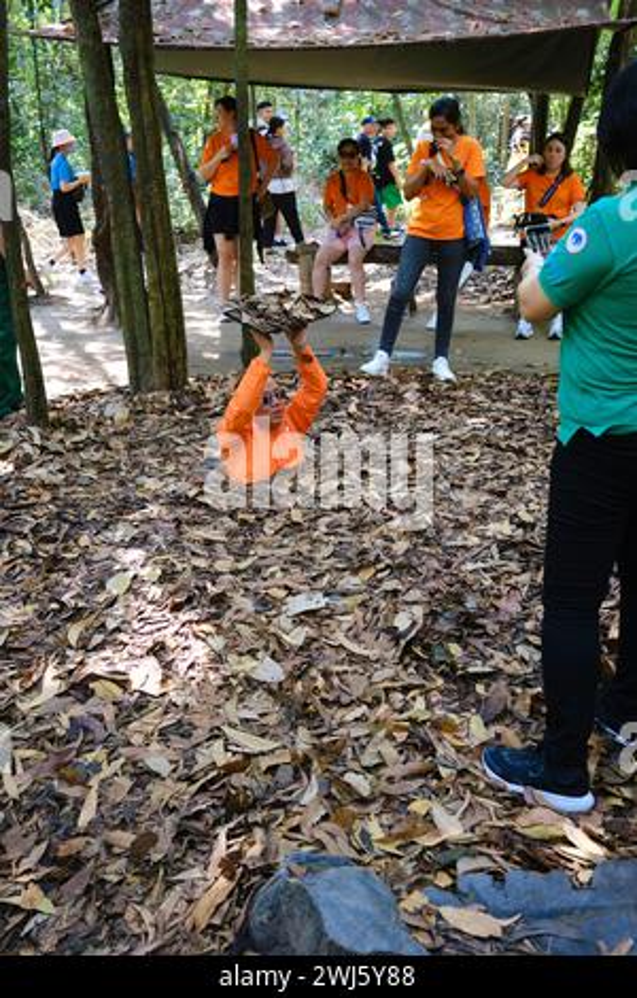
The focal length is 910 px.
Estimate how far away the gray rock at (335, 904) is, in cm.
178.5
